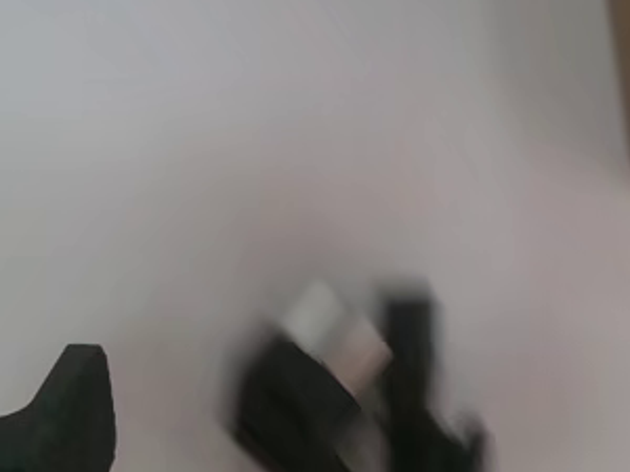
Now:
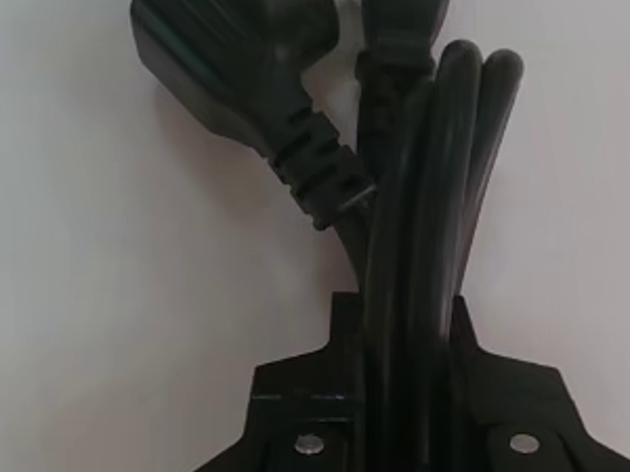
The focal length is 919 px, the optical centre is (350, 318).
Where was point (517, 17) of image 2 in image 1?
[519, 385]
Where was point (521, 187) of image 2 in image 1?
out of view
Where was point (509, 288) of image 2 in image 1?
out of view
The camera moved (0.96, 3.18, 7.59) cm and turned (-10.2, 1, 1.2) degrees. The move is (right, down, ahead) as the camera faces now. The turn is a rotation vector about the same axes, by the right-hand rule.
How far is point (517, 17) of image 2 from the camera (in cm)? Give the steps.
Same point in image 1: (519, 385)
Lens distortion: small
With the camera's turn undone = (519, 385) rotated by (10.2, -1, -1.2) degrees = (503, 218)
Disparity in y = 218 - 17 = 201 px
Pixels from centre = 218 - 318 = -100 px
Depth = (focal length · move down - pixels from centre · move ahead) / disparity = (919 · 3.18 - (-100) · 7.59) / 201 = (2922.42 - (-759)) / 201 = 3681.42 / 201 = 18.3 cm
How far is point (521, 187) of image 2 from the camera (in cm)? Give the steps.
Same point in image 1: out of view, so can't triangulate
Estimated depth ≈ 18.1 cm
